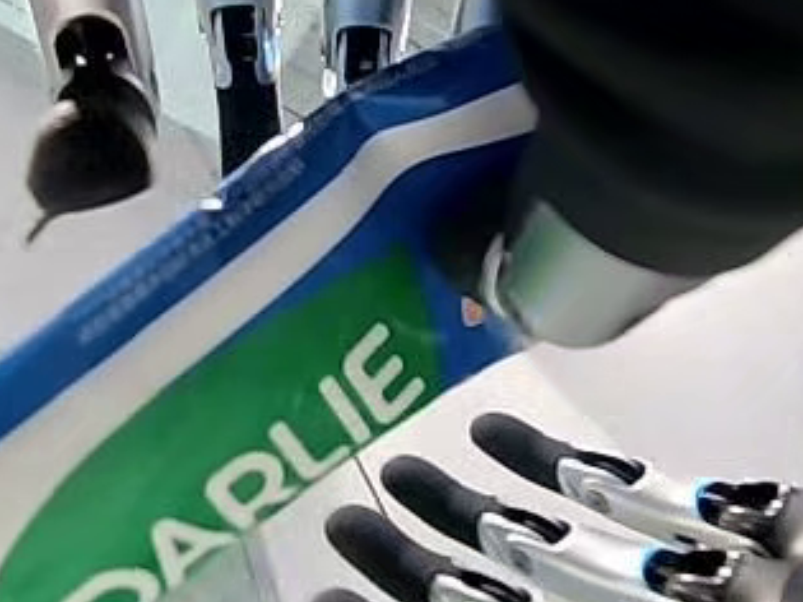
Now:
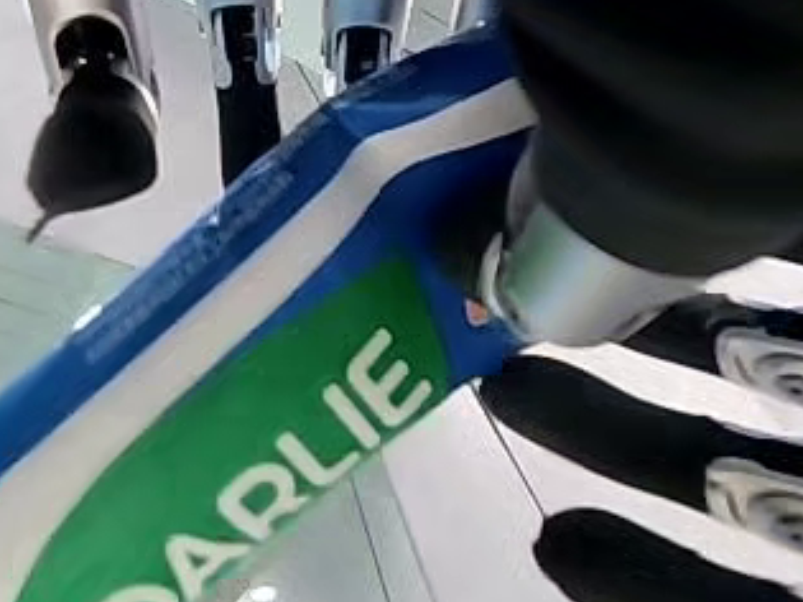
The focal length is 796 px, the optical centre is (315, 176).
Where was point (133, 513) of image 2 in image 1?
moved
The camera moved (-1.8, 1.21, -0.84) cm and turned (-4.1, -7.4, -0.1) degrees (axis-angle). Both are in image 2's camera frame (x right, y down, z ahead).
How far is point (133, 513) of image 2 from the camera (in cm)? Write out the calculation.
In image 1: it moved, so can't triangulate
Estimated depth ≈ 9.4 cm
